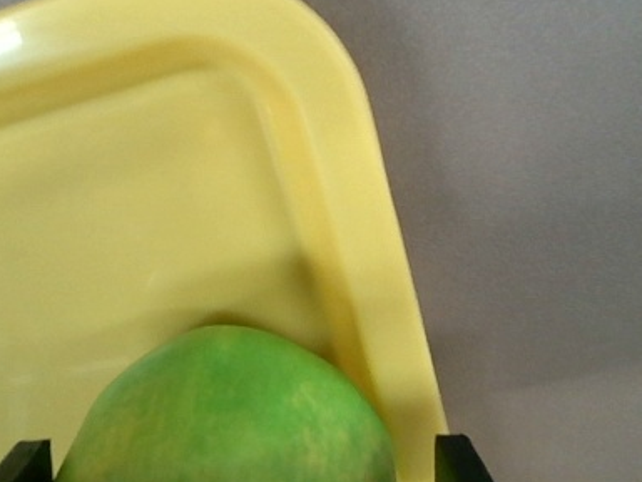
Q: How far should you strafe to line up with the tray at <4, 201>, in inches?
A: It comes to 2.3in to the left.
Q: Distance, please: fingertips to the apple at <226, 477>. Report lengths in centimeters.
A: Something like 4.6cm.
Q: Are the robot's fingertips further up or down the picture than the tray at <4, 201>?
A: In the picture, the robot's fingertips appear further down.
